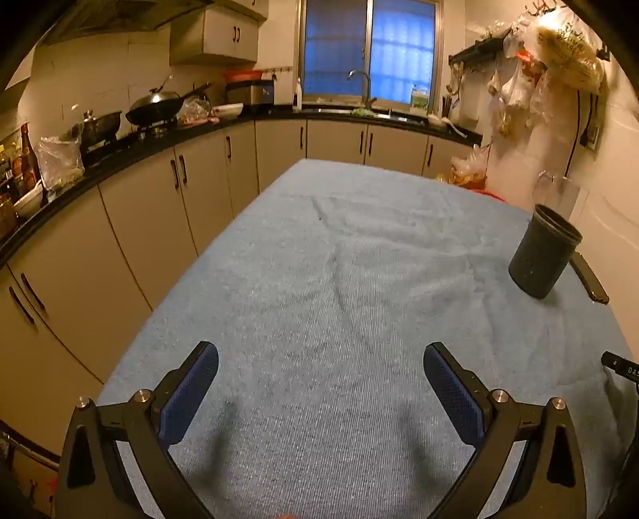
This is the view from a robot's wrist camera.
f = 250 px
Q1. Which of these two is further from the camera: the surface at (472, 394), the surface at (320, 391)? Answer in a sentence.
A1. Between the surface at (472, 394) and the surface at (320, 391), the greater distance from the camera belongs to the surface at (320, 391).

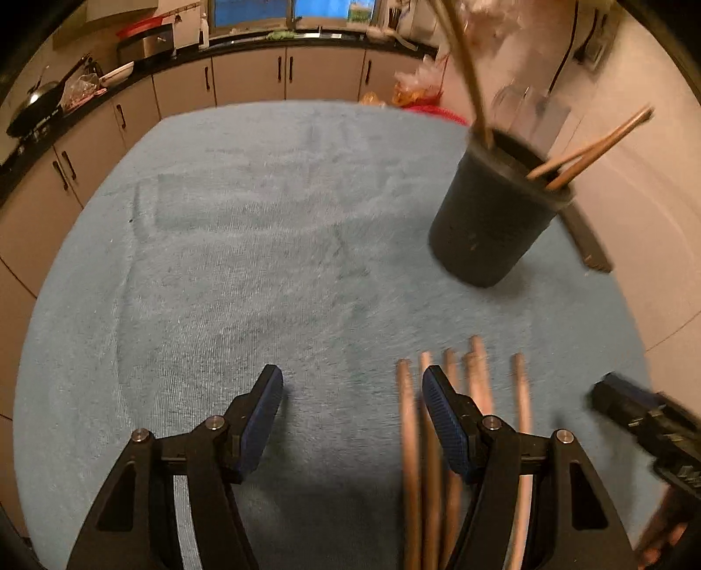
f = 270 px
Q2. Which of these two is further from the camera: the surface at (369, 397), the surface at (394, 290)? Answer in a sentence.
A2. Between the surface at (369, 397) and the surface at (394, 290), the greater distance from the camera belongs to the surface at (394, 290).

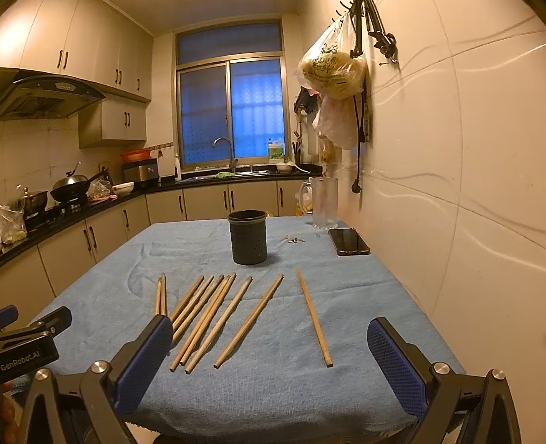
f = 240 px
Q3. Which of these two is further from the camera: the surface at (275, 128), the surface at (339, 322)? Answer in a sentence.
A3. Between the surface at (275, 128) and the surface at (339, 322), the greater distance from the camera belongs to the surface at (275, 128).

